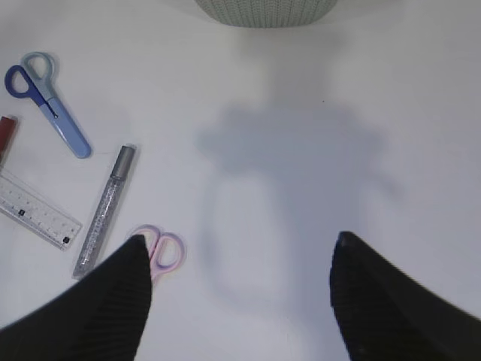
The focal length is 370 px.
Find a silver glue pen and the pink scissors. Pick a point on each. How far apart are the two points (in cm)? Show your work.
Silver glue pen: at (109, 201), depth ≈ 34.6 cm
Pink scissors: at (158, 241), depth ≈ 34.4 cm
Gap in the image plane ≈ 5.9 cm
Depth gap = 34.6 - 34.4 = 0.2 cm
Total distance = √(gap in the image plane² + depth gap²) = √(5.9² + 0.2²) = 5.9 cm
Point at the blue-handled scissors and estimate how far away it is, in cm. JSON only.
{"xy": [40, 92], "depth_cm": 36.9}
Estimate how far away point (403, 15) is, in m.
0.352
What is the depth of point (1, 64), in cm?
38.3
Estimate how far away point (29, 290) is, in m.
0.352
